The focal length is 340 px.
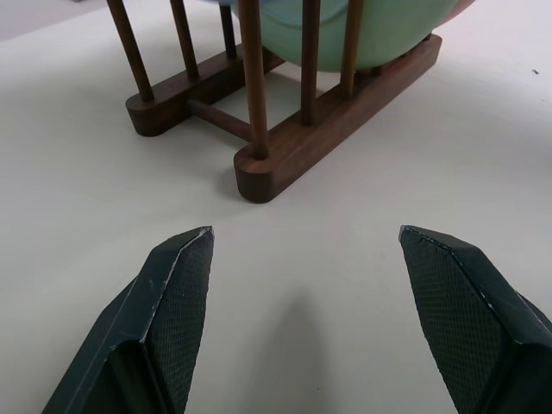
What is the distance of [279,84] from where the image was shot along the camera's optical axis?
250mm

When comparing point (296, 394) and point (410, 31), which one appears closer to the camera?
point (296, 394)

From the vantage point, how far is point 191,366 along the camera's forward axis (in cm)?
7.8

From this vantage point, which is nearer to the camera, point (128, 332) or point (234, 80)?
point (128, 332)

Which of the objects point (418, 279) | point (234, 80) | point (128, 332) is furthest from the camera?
point (234, 80)

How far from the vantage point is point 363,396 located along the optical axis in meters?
0.104

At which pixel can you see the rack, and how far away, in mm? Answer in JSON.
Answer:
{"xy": [285, 147], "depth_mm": 165}

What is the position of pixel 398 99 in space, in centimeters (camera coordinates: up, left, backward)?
(7.5, -8.3, -23.1)

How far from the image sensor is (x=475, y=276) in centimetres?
6.8

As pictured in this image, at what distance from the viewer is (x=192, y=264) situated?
8.4 centimetres

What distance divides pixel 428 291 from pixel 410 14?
138mm

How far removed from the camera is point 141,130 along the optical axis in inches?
7.98

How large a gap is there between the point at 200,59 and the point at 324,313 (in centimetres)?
23.3

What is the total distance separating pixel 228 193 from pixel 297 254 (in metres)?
0.051

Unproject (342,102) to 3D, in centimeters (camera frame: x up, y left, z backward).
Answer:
(6.1, -3.8, -19.2)

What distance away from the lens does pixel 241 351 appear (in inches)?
4.53

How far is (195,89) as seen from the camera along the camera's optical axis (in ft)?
0.703

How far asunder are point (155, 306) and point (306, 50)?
0.128m
